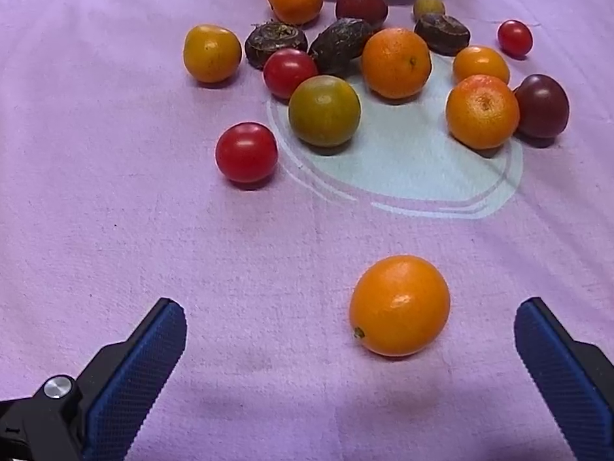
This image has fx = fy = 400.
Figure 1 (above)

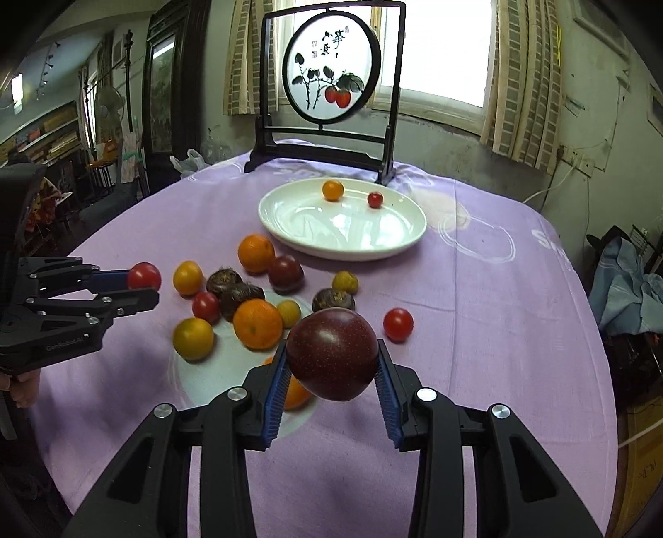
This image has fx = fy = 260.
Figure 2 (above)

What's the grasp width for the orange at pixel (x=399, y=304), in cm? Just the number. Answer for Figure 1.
3.7
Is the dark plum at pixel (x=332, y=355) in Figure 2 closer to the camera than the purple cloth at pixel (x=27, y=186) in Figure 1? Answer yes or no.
yes
